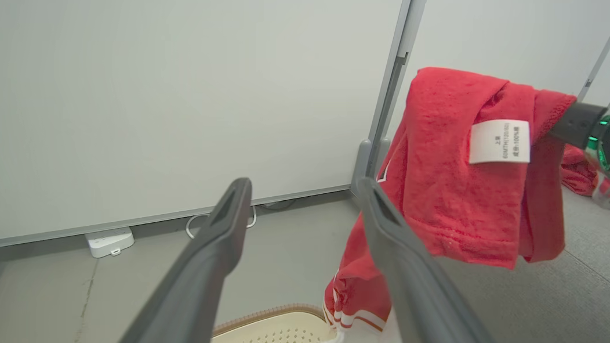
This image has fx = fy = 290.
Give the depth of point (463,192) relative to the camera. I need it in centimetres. Roughly 16 cm.
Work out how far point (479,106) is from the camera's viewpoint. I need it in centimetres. 16 cm, roughly.
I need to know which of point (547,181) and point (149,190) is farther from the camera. Point (149,190) is farther.
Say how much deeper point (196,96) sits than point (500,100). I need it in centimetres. Roughly 45 cm.
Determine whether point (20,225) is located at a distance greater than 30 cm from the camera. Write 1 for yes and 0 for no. 1
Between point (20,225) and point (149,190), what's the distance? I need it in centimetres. Somewhere around 27 cm.
